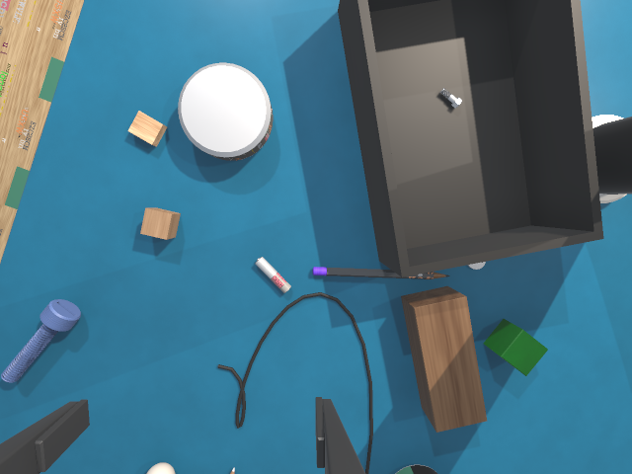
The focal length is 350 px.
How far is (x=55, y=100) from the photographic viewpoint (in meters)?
0.349

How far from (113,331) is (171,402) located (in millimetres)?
99

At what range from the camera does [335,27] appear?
355mm

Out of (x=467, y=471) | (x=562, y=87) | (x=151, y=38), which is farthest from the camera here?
(x=467, y=471)

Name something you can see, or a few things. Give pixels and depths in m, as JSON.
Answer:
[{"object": "battery", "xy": [273, 275], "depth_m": 0.366}, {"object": "bin", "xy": [481, 148], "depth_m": 0.371}, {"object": "block", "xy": [160, 223], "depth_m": 0.341}, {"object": "pencil", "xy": [371, 273], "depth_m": 0.372}, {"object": "can", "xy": [225, 112], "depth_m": 0.324}]

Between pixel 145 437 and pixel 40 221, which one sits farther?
pixel 145 437

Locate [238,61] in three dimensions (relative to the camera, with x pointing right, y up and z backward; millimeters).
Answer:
(-77, 175, -354)

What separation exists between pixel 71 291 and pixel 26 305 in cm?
4.8

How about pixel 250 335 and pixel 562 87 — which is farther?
pixel 250 335

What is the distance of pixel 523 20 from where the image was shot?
33.6 centimetres

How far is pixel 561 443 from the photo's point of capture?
1.348ft

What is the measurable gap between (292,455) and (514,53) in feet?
1.594

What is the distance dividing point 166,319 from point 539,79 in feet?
1.432

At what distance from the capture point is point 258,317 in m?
0.380

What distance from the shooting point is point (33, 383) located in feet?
1.230

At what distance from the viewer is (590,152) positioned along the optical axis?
0.962 ft

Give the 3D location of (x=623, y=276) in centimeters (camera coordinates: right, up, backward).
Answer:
(34.2, -4.5, -39.5)

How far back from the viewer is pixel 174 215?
1.142 ft
